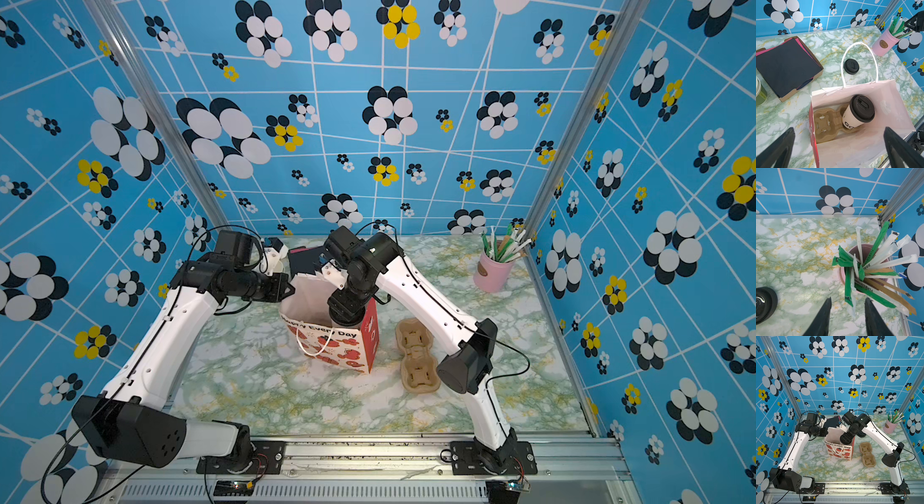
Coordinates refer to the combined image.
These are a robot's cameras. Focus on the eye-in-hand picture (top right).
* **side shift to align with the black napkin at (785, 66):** Left 20 cm
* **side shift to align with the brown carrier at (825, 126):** Left 4 cm
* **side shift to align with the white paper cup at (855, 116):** Right 5 cm
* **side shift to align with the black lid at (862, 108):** Right 7 cm
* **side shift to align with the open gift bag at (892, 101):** Right 16 cm
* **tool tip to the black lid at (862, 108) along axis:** 14 cm
